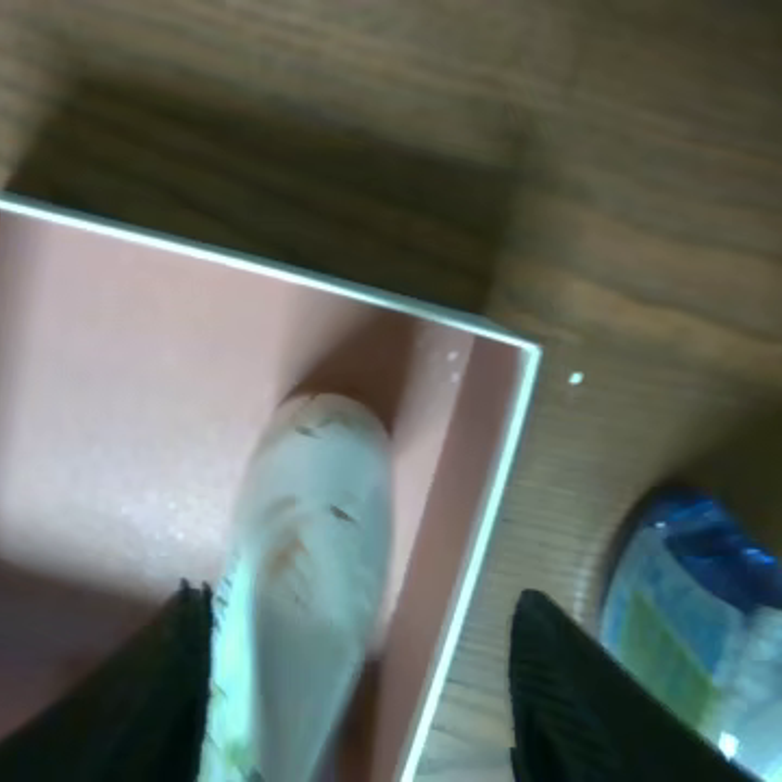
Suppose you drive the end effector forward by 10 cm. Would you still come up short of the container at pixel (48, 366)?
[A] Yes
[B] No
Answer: A
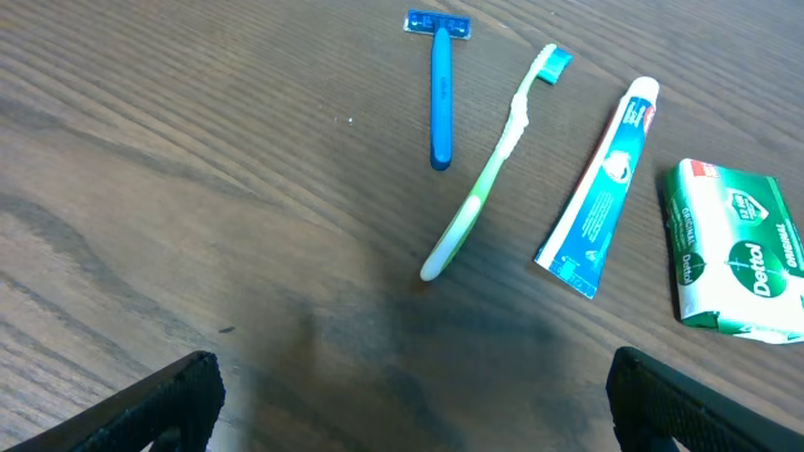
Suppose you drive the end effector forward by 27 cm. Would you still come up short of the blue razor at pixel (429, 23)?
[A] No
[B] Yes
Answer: A
